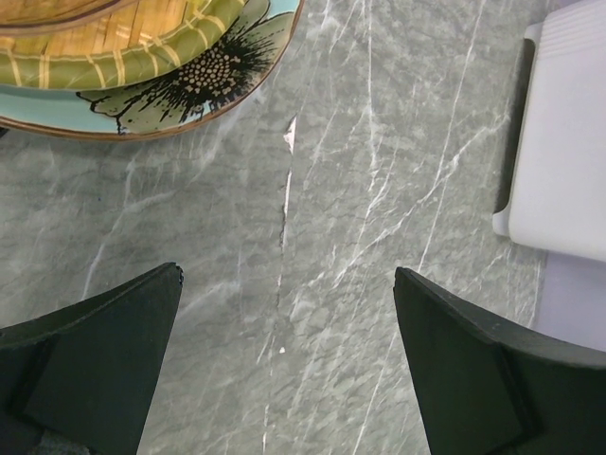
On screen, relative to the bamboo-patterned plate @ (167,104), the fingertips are lower.
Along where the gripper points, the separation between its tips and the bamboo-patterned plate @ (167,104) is 2.0in.
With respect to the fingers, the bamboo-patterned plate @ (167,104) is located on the left.
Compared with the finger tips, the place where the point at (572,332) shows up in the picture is lower.
